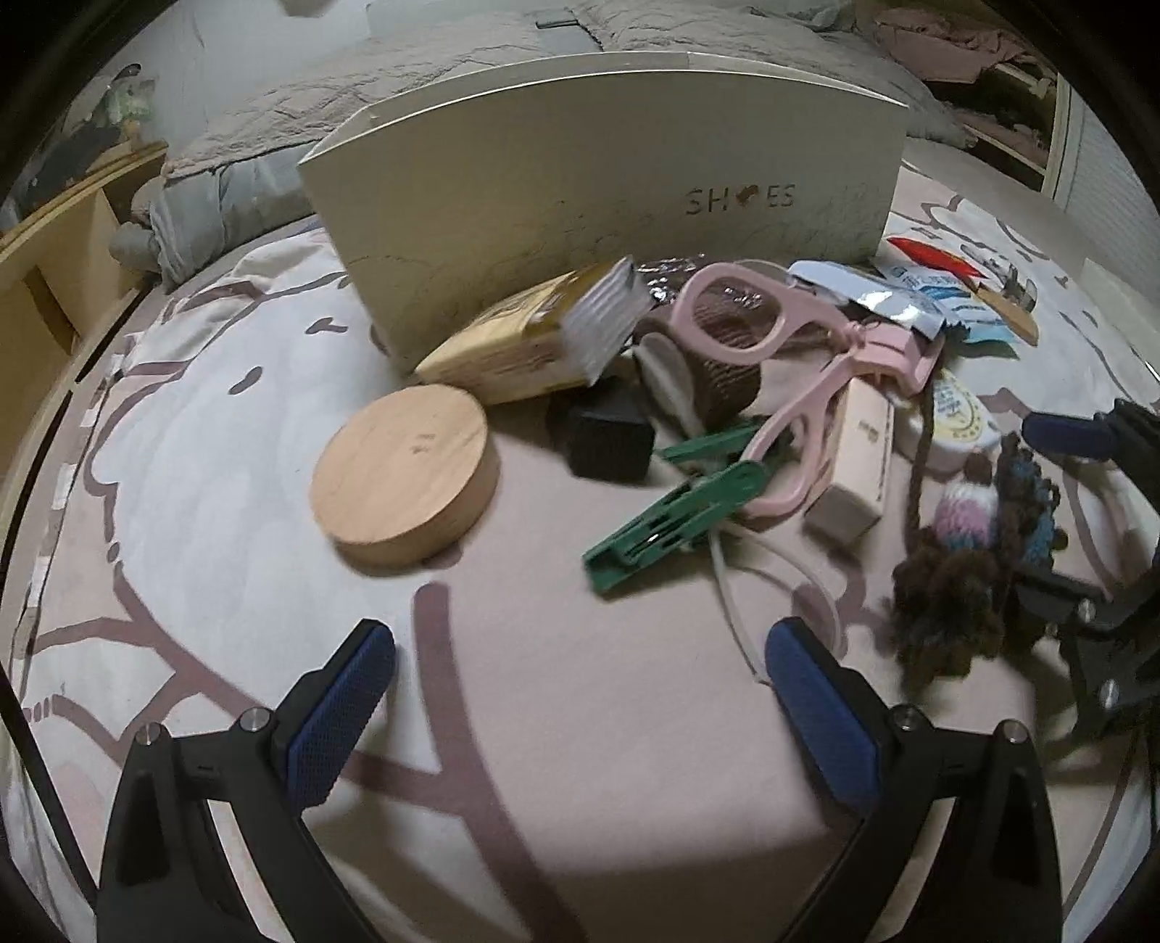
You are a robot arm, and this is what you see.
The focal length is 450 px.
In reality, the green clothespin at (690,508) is 13 millimeters wide.
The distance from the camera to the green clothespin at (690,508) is 108 millimeters.
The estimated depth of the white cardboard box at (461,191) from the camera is 133 millimeters.
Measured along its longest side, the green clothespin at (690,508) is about 53 millimeters.
